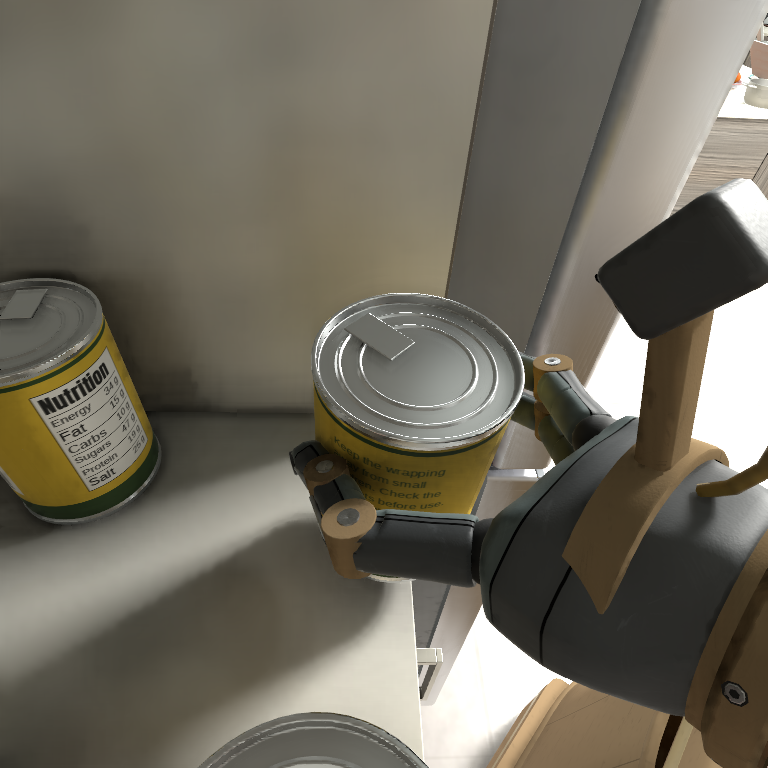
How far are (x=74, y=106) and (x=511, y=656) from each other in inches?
59.84

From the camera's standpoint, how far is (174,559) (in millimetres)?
258

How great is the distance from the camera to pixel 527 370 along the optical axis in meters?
0.191

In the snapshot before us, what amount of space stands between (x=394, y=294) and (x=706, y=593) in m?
0.142

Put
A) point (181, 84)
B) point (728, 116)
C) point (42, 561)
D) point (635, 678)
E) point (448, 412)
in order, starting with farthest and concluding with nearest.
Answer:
1. point (728, 116)
2. point (42, 561)
3. point (181, 84)
4. point (448, 412)
5. point (635, 678)

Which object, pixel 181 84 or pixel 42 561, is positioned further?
pixel 42 561

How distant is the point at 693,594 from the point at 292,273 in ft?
0.730

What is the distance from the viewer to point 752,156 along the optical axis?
2.274m

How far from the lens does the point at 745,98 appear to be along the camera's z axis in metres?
2.236

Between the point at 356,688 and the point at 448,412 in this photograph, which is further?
the point at 356,688

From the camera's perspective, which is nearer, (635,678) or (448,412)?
(635,678)

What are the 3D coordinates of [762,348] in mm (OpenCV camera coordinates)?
(1889, -177, 2427)

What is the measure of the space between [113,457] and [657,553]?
253 millimetres

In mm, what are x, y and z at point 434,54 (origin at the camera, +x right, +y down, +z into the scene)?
(20, -131, 193)

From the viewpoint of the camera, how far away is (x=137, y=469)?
10.87 inches

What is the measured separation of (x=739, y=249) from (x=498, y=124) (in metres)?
0.239

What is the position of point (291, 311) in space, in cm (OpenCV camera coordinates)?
(-5.3, -4.1, 27.8)

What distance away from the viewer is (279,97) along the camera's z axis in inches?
7.96

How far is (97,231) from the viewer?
24.1cm

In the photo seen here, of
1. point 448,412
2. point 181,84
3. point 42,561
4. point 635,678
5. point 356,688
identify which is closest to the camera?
point 635,678

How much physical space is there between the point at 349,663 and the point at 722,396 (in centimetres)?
245.8

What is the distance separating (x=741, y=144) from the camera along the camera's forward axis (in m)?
2.234

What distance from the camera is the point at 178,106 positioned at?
20.3 cm
